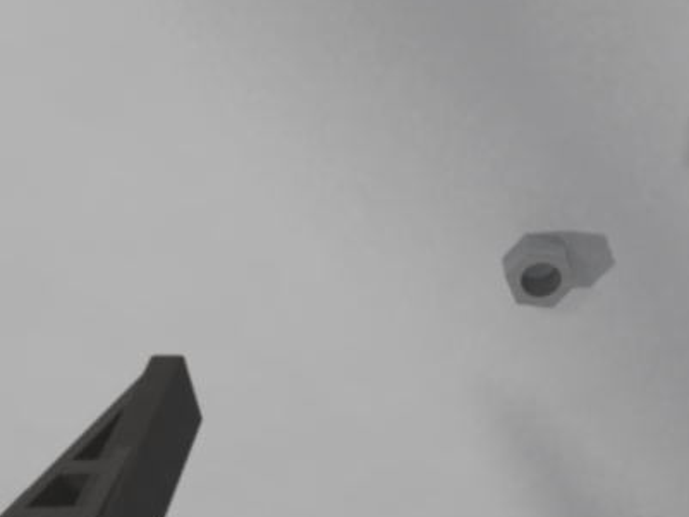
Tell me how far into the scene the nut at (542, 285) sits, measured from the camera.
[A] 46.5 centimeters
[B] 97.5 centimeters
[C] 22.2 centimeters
[C]
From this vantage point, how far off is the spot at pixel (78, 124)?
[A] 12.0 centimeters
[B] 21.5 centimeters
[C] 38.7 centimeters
[B]
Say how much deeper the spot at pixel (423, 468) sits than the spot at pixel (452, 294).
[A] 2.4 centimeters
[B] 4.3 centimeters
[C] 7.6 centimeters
[B]
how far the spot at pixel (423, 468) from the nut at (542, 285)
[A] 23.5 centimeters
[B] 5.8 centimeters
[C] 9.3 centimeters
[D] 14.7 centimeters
[C]
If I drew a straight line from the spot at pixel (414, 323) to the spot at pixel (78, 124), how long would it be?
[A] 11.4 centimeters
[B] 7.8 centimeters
[A]
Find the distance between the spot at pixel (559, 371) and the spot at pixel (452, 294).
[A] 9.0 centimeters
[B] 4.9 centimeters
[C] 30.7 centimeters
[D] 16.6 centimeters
[B]
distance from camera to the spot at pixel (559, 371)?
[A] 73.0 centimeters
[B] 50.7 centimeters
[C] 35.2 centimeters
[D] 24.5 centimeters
[D]
